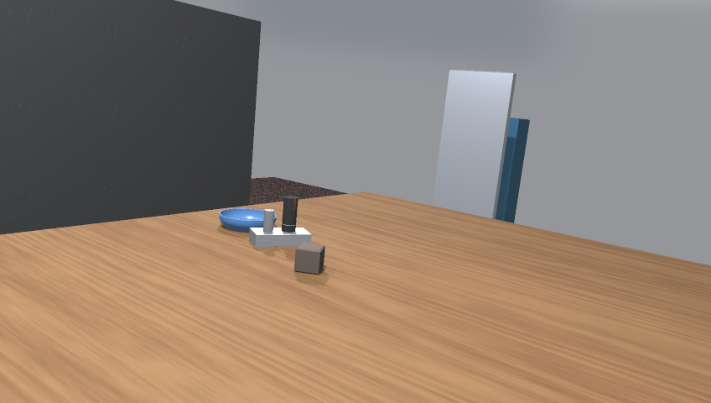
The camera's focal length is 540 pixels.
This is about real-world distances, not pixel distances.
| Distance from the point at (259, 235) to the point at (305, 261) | 9.6 cm |
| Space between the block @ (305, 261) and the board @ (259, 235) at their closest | 6.7 cm |
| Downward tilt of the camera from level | 10° |
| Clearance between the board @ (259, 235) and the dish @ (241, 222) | 2.2 cm |
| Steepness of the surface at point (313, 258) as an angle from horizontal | 90° |
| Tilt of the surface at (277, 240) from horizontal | 90° |
